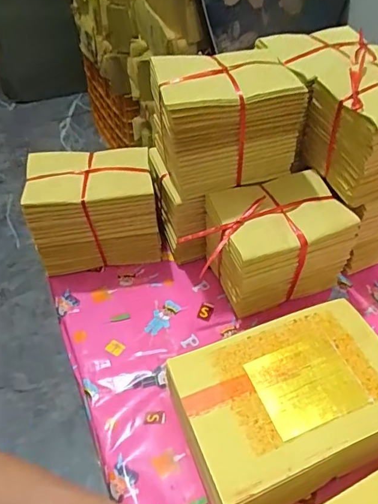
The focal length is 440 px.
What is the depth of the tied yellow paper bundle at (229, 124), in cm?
55.8
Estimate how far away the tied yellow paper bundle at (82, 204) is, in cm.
62.6
